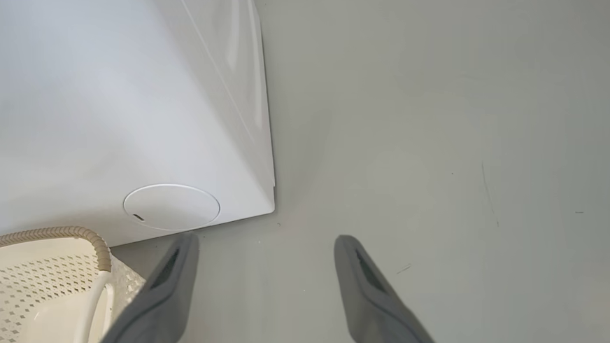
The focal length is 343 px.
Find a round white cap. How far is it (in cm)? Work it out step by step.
Pixel: (170, 205)
Edges: (124, 207), (219, 207)
Span in pixels = 219 - 124 = 95 px
True span ≈ 10.8 cm
Depth = focal length × true span / span in pixels = 343 × 10.8 / 95 = 39.0 cm
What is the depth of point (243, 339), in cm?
36.4
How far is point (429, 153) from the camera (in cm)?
39.6
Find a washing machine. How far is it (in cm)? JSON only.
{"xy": [74, 76], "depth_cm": 23.0}
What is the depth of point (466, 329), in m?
0.304
